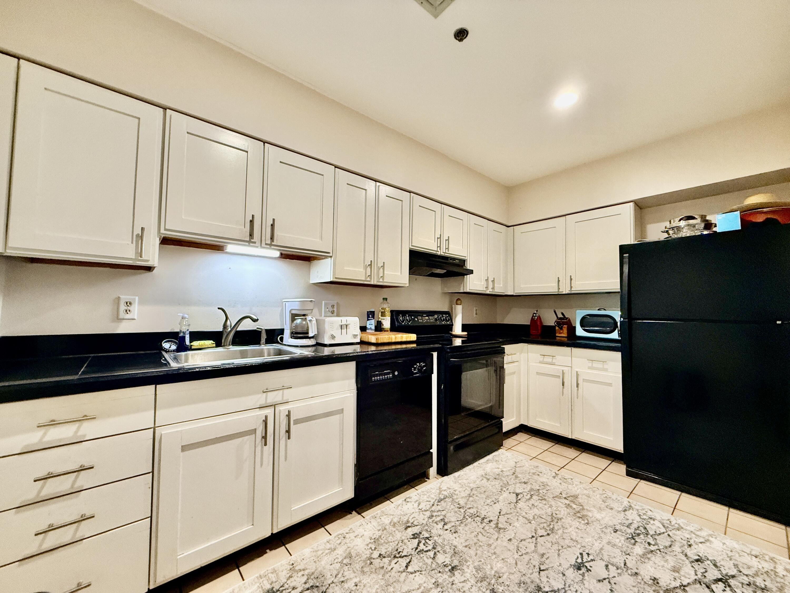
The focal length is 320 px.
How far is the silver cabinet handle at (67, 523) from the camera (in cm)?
104.1
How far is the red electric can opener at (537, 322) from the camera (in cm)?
343.9
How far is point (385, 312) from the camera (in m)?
2.602
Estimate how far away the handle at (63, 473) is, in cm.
104.2
